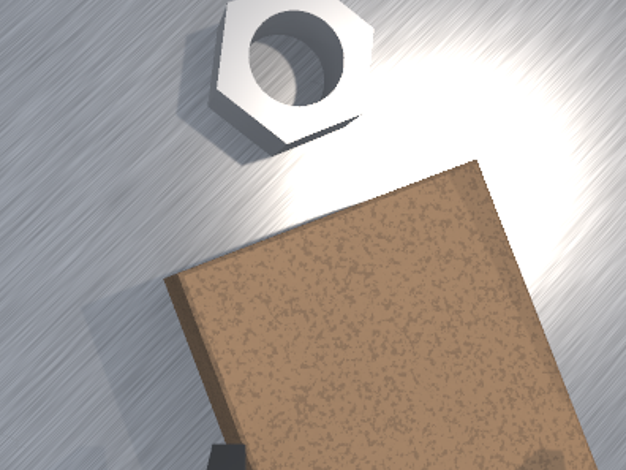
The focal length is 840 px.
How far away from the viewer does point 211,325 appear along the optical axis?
144 mm

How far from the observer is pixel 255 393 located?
14.5cm

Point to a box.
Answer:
[391,396]

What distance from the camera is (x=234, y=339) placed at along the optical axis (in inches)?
5.72

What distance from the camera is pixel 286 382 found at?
0.482ft

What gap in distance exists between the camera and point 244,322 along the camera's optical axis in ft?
0.479

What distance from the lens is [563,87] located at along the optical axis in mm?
211

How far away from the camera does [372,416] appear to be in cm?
15.0

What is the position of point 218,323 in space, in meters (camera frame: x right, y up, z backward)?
(-0.016, -0.015, -0.145)

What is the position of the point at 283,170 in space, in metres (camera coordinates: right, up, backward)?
(-0.007, 0.015, -0.193)

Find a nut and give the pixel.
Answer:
(305, 24)

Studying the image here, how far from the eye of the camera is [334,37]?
182mm
